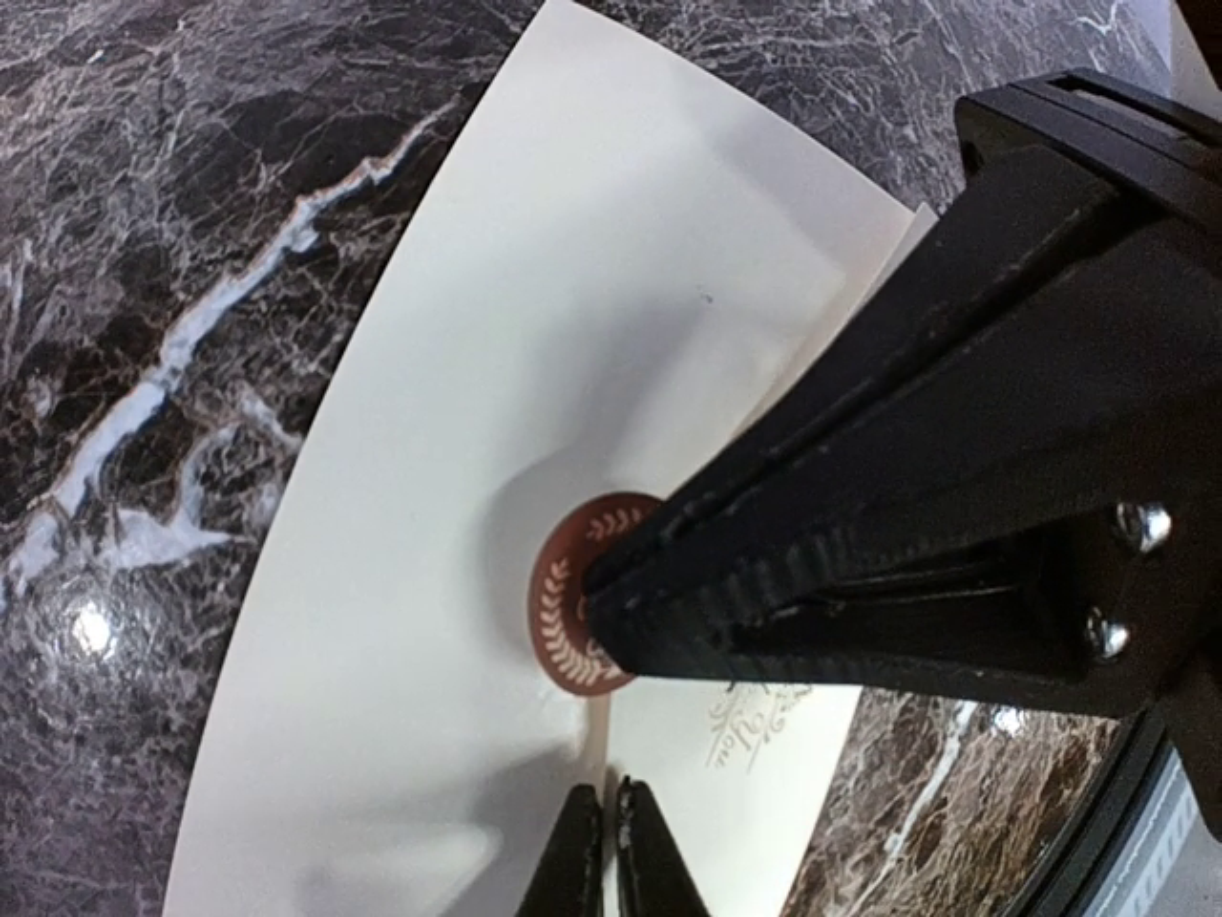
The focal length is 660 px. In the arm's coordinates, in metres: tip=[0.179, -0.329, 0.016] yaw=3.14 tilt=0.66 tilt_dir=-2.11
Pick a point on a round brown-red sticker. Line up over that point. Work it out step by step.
Round brown-red sticker: at (575, 660)
Where the gripper would land: (598, 797)
Offset right in the picture ≈ -0.008 m
Offset up in the picture ≈ 0.026 m
Picture right, in the arm's axes = (cos(yaw), sin(yaw)) = (cos(3.14), sin(3.14)) = (-1.000, 0.002)
Picture up, in the arm's axes = (-sin(yaw), cos(yaw)) = (-0.002, -1.000)
Move = offset right * picture right + offset up * picture up = -0.008 * (-1.000, 0.002) + 0.026 * (-0.002, -1.000) = (0.008, -0.026) m
New position = tip + move = (0.179, -0.329) + (0.008, -0.026) = (0.187, -0.355) m
Distance to move = sqrt(0.008^2 + (-0.026)^2) = 0.027 m
Lined up before the move (within 0.02 m)? 0.027 >= 0.02, so no
